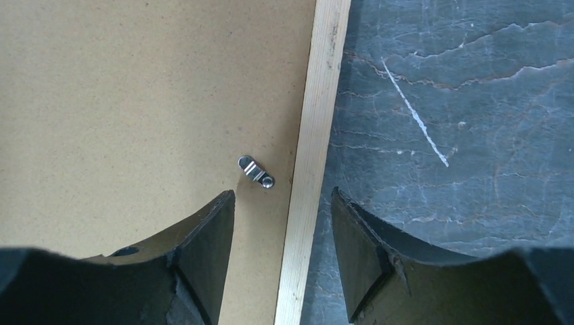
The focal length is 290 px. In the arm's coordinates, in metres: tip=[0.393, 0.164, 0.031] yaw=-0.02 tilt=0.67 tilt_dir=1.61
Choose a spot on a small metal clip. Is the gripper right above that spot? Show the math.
Small metal clip: pixel (258, 175)
Going straight down, the gripper lands at: (284, 187)
Offset right in the picture ≈ -0.014 m
Offset up in the picture ≈ 0.008 m
Picture right, in the arm's axes = (cos(yaw), sin(yaw)) = (cos(-0.02), sin(-0.02)) = (1.000, -0.020)
Picture up, in the arm's axes = (-sin(yaw), cos(yaw)) = (0.020, 1.000)
Move = offset right × picture right + offset up × picture up = -0.014 × (1.000, -0.020) + 0.008 × (0.020, 1.000) = (-0.014, 0.008) m
New position = tip + move = (0.393, 0.164) + (-0.014, 0.008) = (0.379, 0.172) m
Distance to move = √((-0.014)² + 0.008²) = 0.016 m
Lined up (within 0.02 m)? 0.016 < 0.02, so yes
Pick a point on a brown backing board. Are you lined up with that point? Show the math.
Brown backing board: pixel (152, 86)
Going straight down, the gripper lands at: (284, 187)
Offset right in the picture ≈ -0.070 m
Offset up in the picture ≈ 0.056 m
Picture right, in the arm's axes = (cos(yaw), sin(yaw)) = (cos(-0.02), sin(-0.02)) = (1.000, -0.020)
Picture up, in the arm's axes = (-sin(yaw), cos(yaw)) = (0.020, 1.000)
Move = offset right × picture right + offset up × picture up = -0.070 × (1.000, -0.020) + 0.056 × (0.020, 1.000) = (-0.069, 0.057) m
New position = tip + move = (0.393, 0.164) + (-0.069, 0.057) = (0.324, 0.221) m
Distance to move = √((-0.069)² + 0.057²) = 0.089 m
Lined up (within 0.02 m)? 0.089 ≥ 0.02, so no
